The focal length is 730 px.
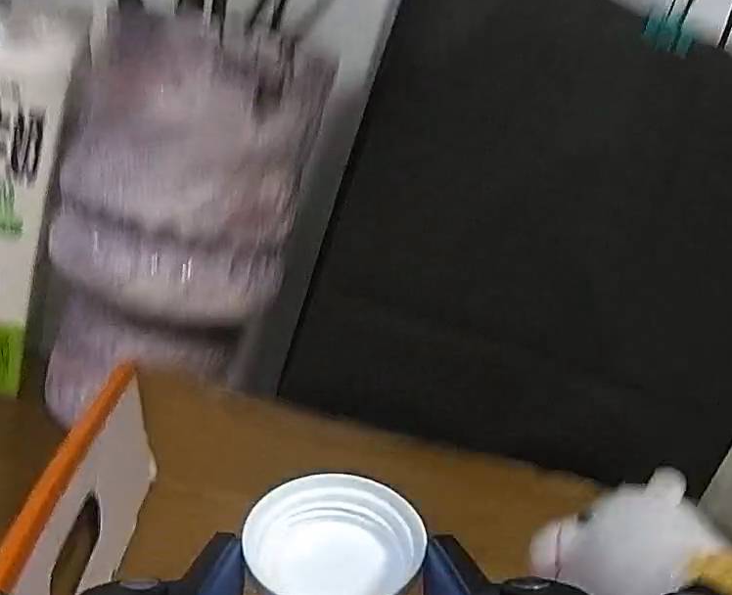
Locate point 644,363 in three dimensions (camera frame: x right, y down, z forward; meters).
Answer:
(0.151, 0.033, 0.376)

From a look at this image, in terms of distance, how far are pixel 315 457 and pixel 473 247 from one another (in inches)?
5.33

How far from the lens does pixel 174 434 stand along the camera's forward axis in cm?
37.1

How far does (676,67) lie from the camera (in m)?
0.345

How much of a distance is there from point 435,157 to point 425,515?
0.190m

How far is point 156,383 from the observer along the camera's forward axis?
0.361 meters

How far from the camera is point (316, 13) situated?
430 millimetres

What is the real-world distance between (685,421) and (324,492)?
0.976 ft

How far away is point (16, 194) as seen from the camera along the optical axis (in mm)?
368

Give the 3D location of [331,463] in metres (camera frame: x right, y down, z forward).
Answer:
(-0.018, 0.087, 0.377)

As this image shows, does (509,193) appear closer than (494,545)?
Yes

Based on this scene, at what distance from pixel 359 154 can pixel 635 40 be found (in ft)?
0.510

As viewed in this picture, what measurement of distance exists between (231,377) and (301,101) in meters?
0.160

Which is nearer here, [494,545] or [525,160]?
[525,160]

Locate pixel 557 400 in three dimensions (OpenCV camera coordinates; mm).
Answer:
(104, 54, 384)

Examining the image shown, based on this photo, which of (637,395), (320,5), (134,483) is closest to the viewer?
(134,483)

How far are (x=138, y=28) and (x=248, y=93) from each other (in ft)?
0.208

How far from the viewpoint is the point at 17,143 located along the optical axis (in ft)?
1.178

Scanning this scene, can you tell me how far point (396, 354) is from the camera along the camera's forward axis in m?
0.377

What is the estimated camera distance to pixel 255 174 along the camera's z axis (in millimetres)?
353

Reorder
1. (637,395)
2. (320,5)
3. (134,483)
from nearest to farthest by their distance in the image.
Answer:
(134,483) < (637,395) < (320,5)

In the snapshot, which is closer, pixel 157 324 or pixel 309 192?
pixel 157 324

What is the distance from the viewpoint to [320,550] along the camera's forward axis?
0.143 meters
